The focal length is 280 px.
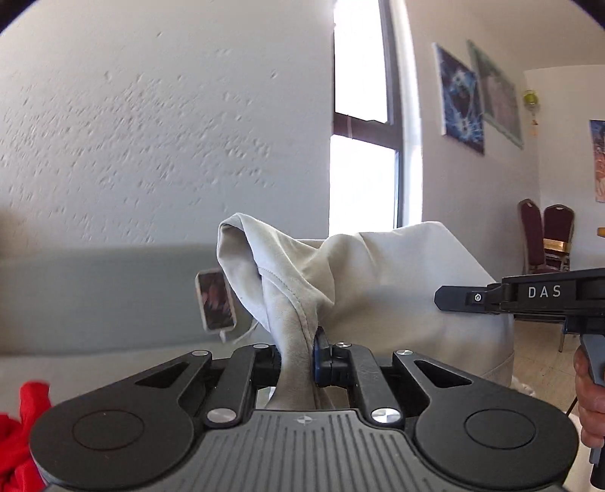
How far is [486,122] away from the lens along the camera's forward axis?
4.430 ft

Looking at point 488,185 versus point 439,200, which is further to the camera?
point 488,185

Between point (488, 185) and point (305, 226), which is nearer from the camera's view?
point (305, 226)

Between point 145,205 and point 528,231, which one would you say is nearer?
point 145,205

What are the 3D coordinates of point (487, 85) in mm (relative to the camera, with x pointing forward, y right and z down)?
(1300, 1228, -1209)

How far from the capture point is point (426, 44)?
39.49 inches

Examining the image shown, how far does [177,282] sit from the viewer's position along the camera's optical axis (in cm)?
62.5

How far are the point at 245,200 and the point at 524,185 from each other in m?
2.355

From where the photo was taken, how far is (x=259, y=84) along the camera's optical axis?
733 millimetres

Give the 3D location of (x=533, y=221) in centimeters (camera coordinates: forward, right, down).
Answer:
(134.1, 145.3, -27.8)

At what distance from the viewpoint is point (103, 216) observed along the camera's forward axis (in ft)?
1.837

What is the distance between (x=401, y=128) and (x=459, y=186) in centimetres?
46.5

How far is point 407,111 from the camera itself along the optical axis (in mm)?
1137

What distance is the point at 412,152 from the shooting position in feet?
3.903

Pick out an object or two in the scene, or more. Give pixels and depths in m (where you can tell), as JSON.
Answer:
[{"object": "pale garment", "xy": [378, 280]}, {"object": "red garment", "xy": [23, 428]}, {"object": "sofa", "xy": [95, 280], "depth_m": 0.530}]

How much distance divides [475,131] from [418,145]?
0.559 meters

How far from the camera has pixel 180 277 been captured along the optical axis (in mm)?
630

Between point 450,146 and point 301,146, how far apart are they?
870mm
